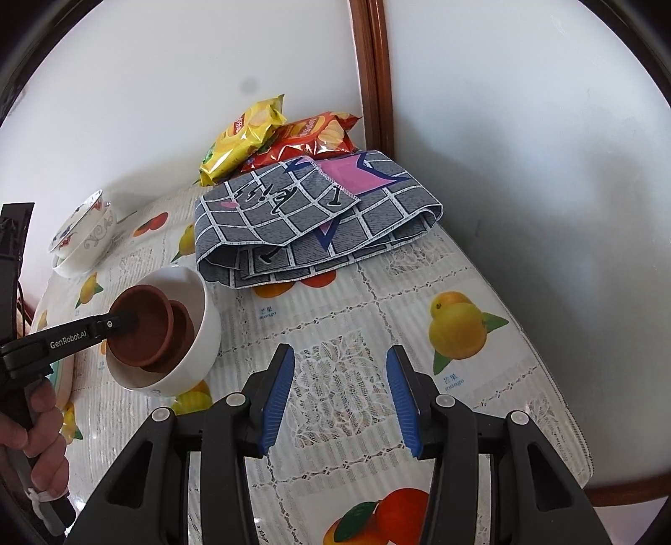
- i need the depth for the surface at 452,184
Roughly is fine.
- Around 0.39 m.
- In this picture, how far from the camera is the surface at 186,375? Roughly is fine.
- Close to 0.15 m.
- I want to know how far the surface at 503,353 is from the camera. Roughly is fine.
- The surface at 503,353 sits about 0.18 m away.
- whats closer to the camera the surface at 515,281 or the surface at 315,71
- The surface at 515,281 is in front.
- Estimate the distance from the camera to the surface at 253,198. Roughly is fine.
- It's about 0.29 m away.
